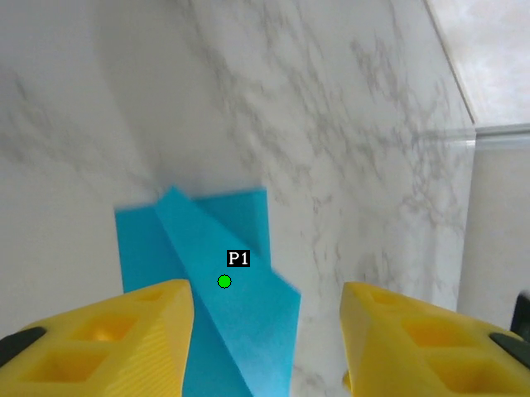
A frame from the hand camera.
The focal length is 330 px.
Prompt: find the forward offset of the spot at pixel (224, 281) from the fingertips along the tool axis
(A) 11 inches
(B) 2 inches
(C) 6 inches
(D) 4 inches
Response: (B) 2 inches

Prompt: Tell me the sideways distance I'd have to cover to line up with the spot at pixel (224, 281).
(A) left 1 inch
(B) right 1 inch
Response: (A) left 1 inch

